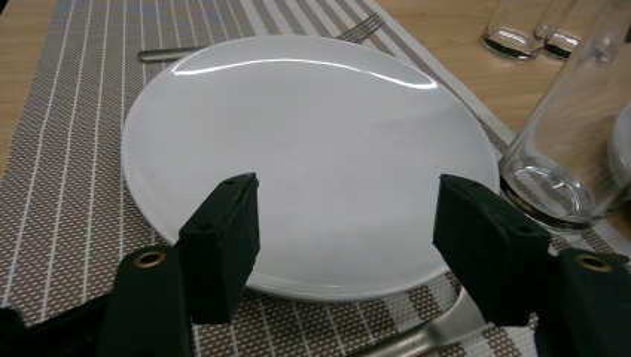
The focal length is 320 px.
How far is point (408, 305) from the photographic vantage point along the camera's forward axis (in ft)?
0.457

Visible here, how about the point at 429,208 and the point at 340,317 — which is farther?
the point at 429,208

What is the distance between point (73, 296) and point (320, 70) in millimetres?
194

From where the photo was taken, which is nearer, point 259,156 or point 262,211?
point 262,211

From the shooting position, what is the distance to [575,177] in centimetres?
15.5

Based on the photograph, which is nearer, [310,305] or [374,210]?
[310,305]

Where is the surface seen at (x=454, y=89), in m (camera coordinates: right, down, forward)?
(0.113, -0.072, 0.260)

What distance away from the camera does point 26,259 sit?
13.1 centimetres

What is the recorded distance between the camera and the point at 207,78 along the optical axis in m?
0.207

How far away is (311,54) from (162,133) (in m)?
0.125

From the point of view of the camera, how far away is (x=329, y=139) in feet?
0.639

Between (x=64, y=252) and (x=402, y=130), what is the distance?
0.189 m

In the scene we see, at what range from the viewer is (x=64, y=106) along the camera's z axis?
7.49 inches

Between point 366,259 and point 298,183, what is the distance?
2.09 inches

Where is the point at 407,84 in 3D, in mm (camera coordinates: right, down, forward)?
(66, -68, 231)

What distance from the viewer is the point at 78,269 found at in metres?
0.131

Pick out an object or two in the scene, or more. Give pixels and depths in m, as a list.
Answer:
- fork [360,30]: 0.302 m

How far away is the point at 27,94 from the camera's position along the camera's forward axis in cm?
19.3
